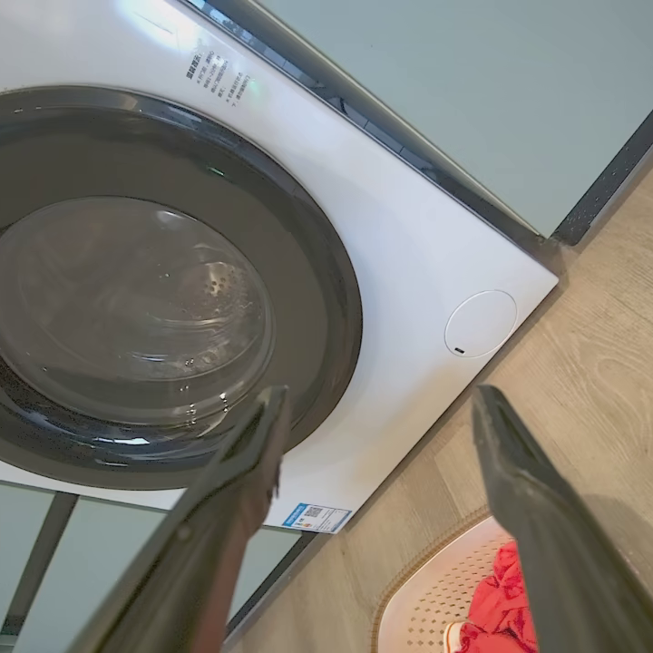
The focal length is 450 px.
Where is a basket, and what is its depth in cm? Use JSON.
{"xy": [432, 599], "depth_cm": 52.9}
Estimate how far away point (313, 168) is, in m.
0.47
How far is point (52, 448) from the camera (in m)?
0.54
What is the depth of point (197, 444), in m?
0.60
